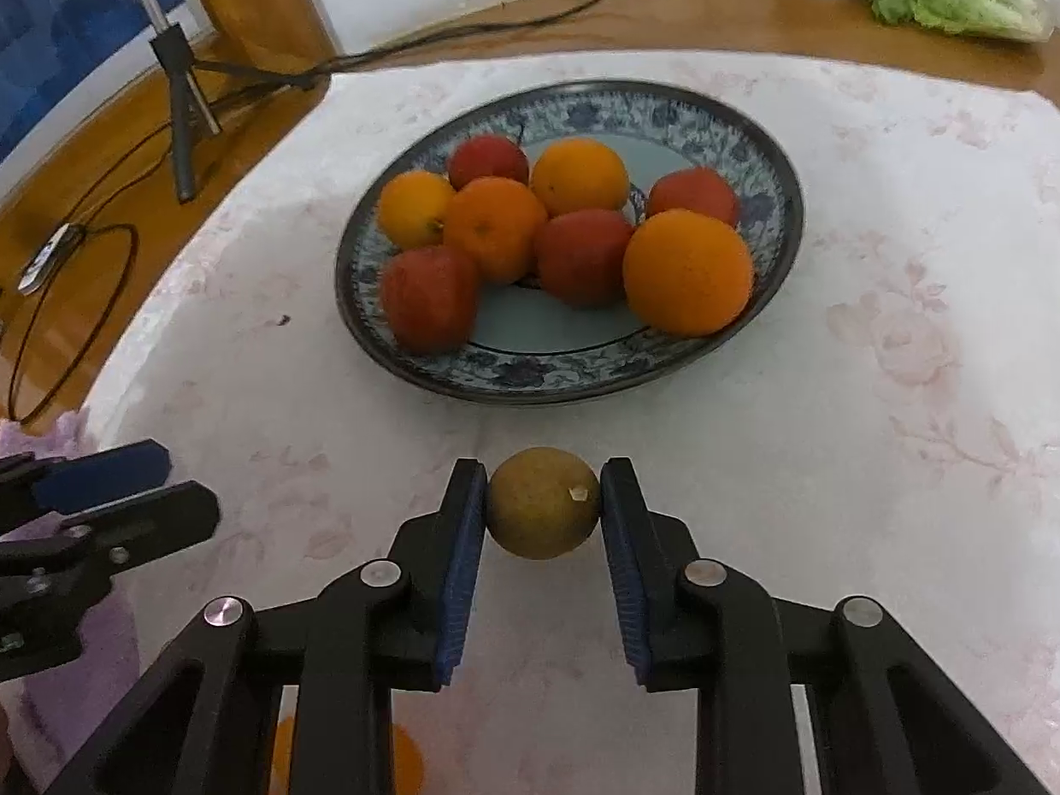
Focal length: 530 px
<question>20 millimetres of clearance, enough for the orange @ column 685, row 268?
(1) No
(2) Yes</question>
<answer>(1)</answer>
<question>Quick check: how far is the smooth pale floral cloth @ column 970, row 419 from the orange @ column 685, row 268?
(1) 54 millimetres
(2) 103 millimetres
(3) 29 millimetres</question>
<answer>(2)</answer>
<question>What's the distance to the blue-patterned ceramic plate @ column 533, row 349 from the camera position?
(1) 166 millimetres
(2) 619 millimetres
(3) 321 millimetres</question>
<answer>(1)</answer>
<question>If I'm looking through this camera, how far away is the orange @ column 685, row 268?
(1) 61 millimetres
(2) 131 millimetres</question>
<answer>(2)</answer>
